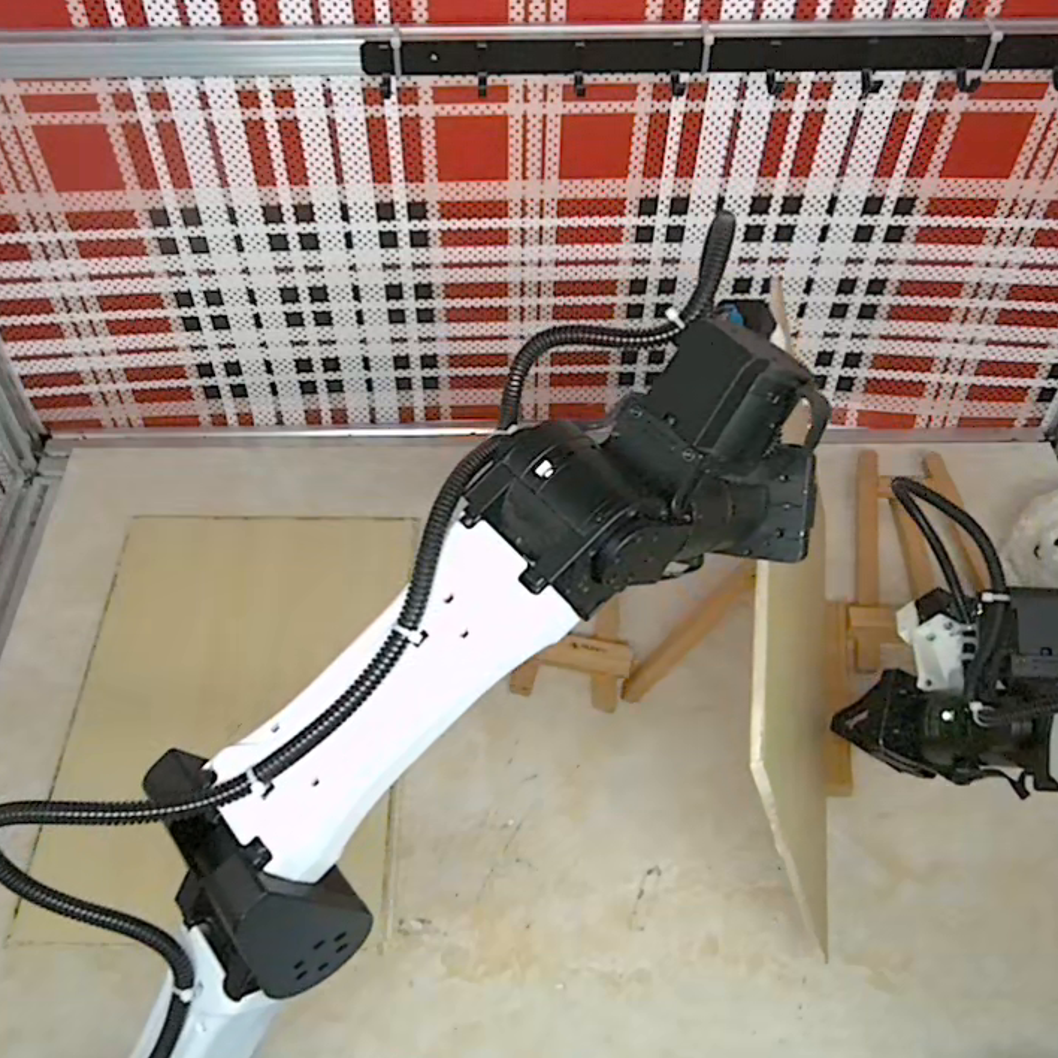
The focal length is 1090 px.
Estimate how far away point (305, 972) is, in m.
0.528
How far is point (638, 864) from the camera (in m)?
0.921
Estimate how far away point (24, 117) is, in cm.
96.9
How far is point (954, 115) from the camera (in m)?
0.987
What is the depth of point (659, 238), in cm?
110.2
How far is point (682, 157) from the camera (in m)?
1.022
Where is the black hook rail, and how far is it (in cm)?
(573, 56), 89.6 cm
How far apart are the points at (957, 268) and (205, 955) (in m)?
0.976
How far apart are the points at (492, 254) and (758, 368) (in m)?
0.652
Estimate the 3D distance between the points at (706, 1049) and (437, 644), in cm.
52.0
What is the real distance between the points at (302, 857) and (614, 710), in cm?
55.6
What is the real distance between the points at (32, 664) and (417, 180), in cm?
59.0
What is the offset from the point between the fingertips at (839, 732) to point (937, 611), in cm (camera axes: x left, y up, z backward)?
-6.0, 10.8, 6.3
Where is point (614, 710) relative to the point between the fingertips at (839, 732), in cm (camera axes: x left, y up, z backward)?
18.6, 0.9, -6.7
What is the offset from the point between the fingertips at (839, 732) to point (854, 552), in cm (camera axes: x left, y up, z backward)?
-7.4, 15.4, -19.0
